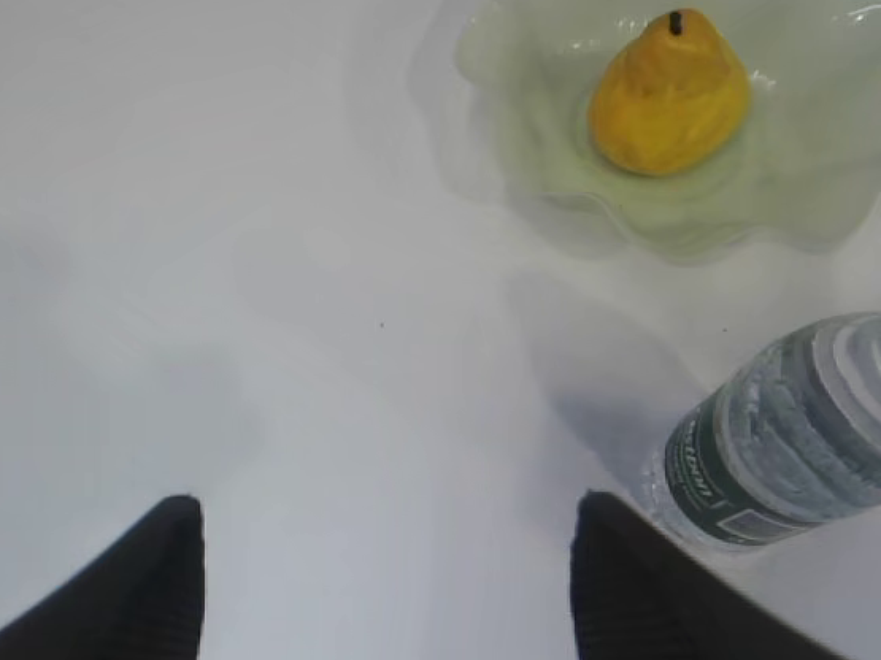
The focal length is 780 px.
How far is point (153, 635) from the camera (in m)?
0.10
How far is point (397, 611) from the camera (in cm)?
33.3
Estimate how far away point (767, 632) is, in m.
0.08
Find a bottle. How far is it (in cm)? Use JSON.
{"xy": [773, 457], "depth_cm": 24.8}
